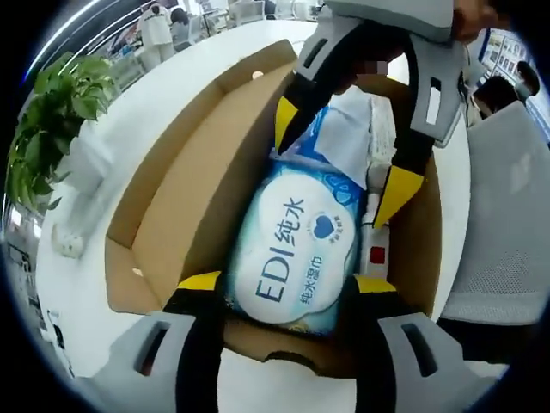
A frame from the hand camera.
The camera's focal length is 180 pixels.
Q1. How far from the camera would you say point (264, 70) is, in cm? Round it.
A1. 22 centimetres

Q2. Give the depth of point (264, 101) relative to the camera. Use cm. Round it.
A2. 15 centimetres

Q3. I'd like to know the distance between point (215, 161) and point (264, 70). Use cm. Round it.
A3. 18 centimetres

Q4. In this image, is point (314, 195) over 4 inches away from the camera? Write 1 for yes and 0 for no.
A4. 1

